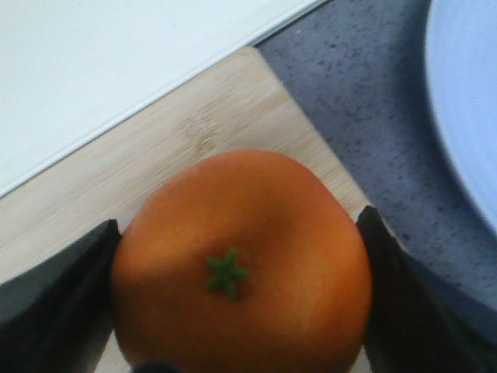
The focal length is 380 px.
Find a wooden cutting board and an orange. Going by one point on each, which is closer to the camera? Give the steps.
Wooden cutting board: at (235, 106), depth ≈ 17.2 cm
Orange: at (245, 217), depth ≈ 8.7 cm
Compare the depths: 8.7 < 17.2
Closer: orange
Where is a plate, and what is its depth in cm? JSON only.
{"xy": [461, 31], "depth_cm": 18.4}
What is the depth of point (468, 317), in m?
0.070
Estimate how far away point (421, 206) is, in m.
0.174
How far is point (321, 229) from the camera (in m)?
0.089
